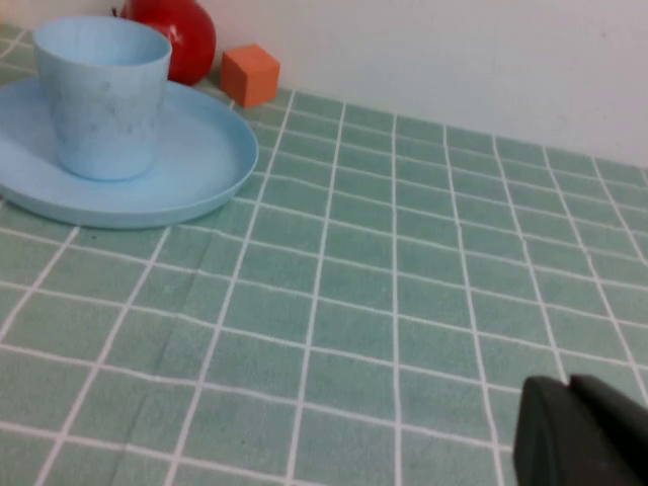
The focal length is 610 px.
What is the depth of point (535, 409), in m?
0.103
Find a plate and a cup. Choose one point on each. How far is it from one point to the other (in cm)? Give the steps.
Plate: pixel (193, 167), depth: about 44.3 cm
Cup: pixel (102, 96), depth: about 35.2 cm
Difference across the image: about 4.4 cm
Depth difference = 44.3 - 35.2 = 9.1 cm
Distance = sqrt(difference across the image^2 + depth difference^2) = sqrt(4.4^2 + 9.1^2) = 10.1 cm
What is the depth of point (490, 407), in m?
0.332
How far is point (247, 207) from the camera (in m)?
0.423
